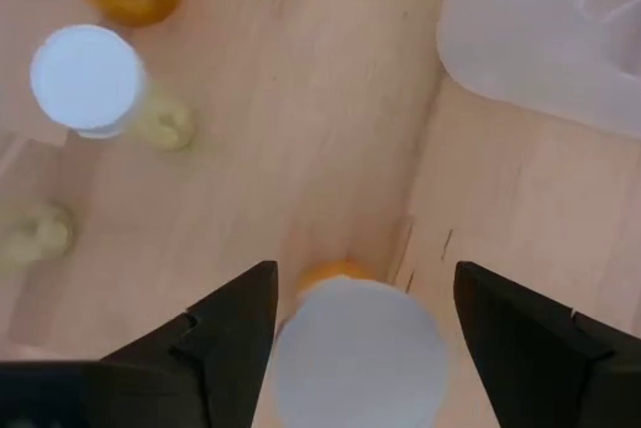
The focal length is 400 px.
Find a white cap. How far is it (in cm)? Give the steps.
Position in the image: (87, 67)
Opposite edges: (59, 122), (114, 33)
Size in the image = sqrt((114 - 59)^2 + (122 - 33)^2) = 105 px
Real size ≈ 2.5 cm
Distance = focal length * real size / size in the image = 400 * 2.5 / 105 = 9.5 cm
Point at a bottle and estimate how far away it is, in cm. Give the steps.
Position in the image: (3, 235)
Opposite edges: (6, 201), (6, 271)
Size in the image = 271 - 201 = 70 px
Real size ≈ 2.5 cm
Distance = focal length * real size / size in the image = 400 * 2.5 / 70 = 14.3 cm
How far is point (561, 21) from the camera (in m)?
0.166
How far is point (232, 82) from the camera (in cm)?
15.7
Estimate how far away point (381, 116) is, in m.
0.162
